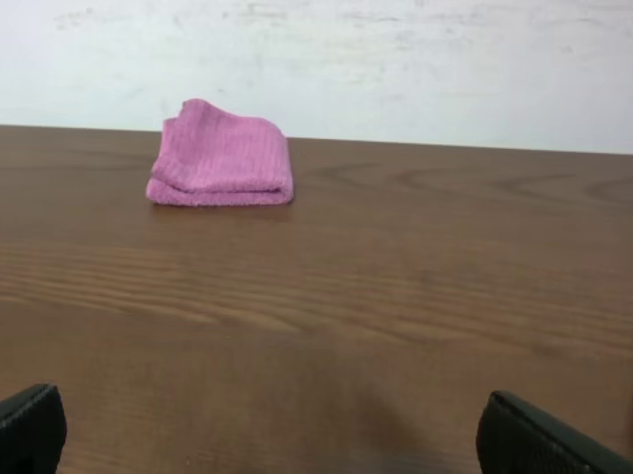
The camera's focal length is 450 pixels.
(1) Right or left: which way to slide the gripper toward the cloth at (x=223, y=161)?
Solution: left
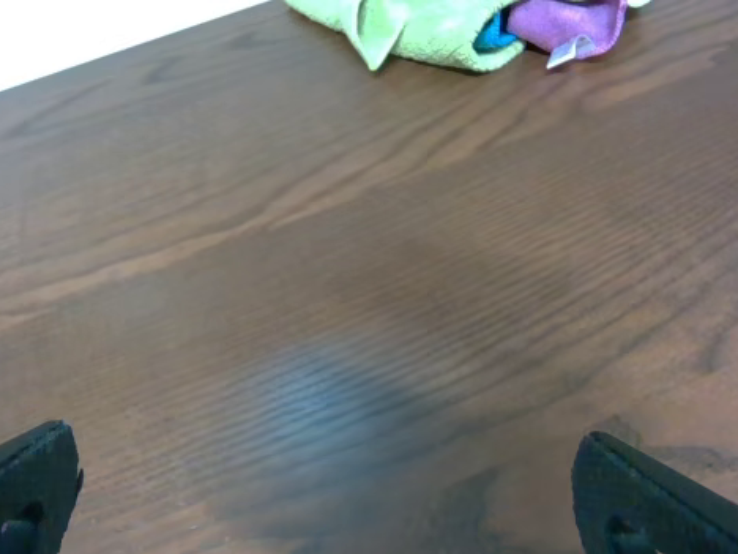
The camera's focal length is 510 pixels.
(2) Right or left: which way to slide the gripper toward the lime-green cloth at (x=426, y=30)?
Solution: right
